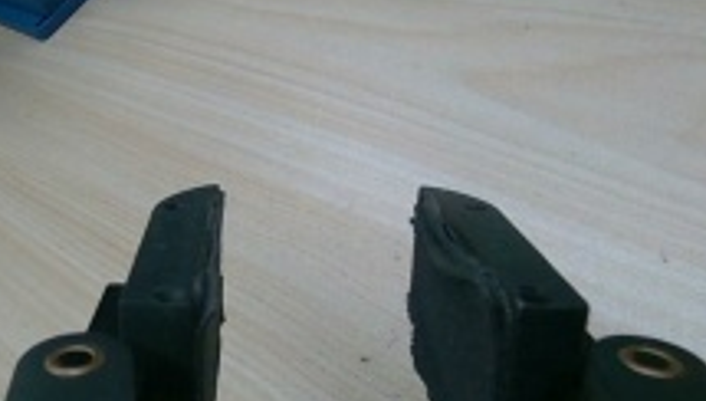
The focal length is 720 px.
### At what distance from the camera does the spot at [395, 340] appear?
16.8 cm.

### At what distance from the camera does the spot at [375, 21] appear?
23.4 cm.

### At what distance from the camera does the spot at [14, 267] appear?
21.0 cm.

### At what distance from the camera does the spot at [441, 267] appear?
8.7 cm.

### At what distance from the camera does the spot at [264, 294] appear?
18.4 cm.

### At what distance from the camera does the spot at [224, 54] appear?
24.3 cm.

